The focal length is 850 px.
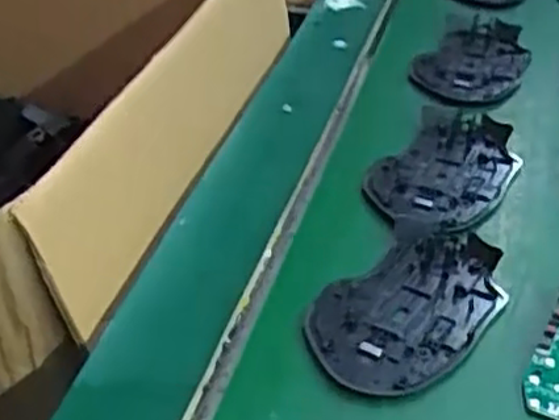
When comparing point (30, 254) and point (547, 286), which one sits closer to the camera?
point (30, 254)

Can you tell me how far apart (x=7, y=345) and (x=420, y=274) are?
0.641 feet

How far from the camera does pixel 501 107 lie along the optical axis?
0.531 metres

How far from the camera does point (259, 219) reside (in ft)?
1.476

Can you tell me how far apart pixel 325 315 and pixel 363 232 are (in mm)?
68

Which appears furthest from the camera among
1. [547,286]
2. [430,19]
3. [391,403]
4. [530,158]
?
[430,19]

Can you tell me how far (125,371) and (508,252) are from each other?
0.198 metres

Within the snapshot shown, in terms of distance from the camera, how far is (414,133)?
0.510m

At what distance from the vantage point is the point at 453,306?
1.317 feet

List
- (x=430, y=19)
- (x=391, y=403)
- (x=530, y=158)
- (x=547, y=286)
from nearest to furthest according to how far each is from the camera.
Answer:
(x=391, y=403)
(x=547, y=286)
(x=530, y=158)
(x=430, y=19)

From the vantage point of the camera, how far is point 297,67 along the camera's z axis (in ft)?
1.804

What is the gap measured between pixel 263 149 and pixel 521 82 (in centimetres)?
18.8

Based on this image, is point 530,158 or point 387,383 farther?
point 530,158

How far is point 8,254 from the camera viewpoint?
0.357 metres

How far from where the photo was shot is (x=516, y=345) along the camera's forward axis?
1.240 feet

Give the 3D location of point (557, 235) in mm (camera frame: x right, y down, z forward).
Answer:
(147, 13, 440)

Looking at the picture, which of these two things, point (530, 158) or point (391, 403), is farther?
point (530, 158)

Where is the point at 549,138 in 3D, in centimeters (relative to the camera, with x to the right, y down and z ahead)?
(16.3, -4.3, 50.8)

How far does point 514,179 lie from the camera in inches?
18.76

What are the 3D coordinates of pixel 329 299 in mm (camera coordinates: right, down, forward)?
(24, 43, 402)

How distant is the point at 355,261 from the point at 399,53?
205mm

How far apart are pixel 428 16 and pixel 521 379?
12.67 inches

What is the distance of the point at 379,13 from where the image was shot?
1.985ft
